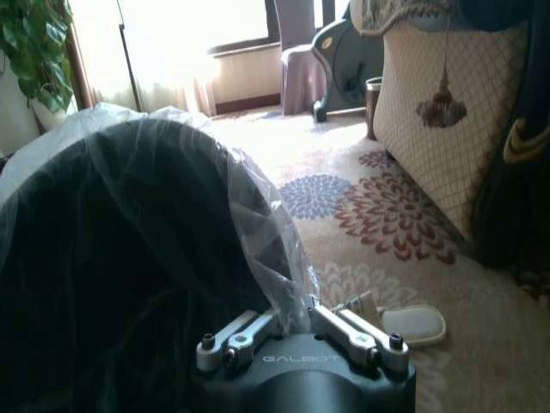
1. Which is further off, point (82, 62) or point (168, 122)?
point (82, 62)
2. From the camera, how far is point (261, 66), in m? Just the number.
3.05
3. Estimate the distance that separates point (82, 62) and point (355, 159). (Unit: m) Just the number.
2.89
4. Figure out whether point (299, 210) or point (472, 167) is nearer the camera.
point (472, 167)
